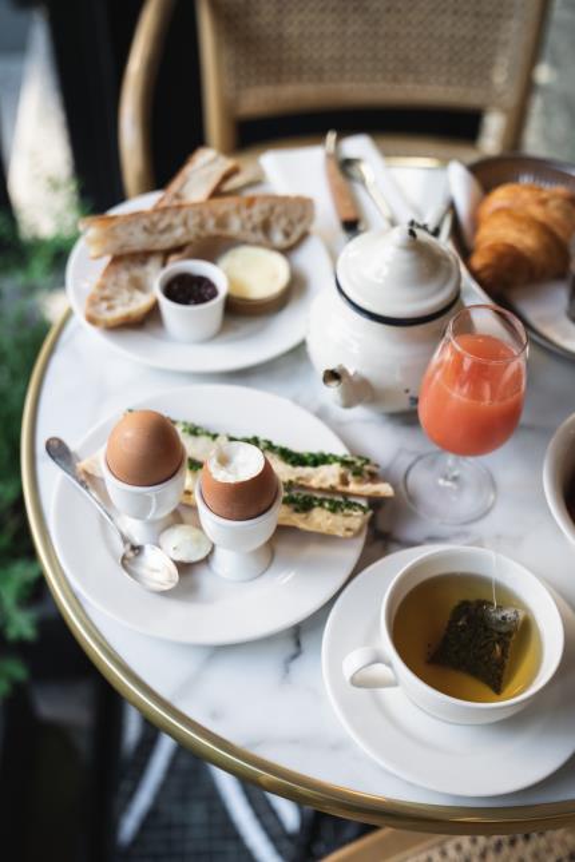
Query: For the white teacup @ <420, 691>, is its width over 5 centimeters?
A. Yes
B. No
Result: A
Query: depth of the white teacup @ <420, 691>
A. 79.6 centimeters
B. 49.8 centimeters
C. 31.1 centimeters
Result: A
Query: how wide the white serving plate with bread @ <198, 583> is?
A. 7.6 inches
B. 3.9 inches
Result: A
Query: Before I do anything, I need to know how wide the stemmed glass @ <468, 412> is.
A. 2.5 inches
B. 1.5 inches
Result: A
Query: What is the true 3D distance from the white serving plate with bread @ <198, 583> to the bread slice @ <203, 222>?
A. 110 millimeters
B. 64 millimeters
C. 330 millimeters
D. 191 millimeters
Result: C
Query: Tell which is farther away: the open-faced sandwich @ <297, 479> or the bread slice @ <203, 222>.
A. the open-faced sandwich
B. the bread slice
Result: B
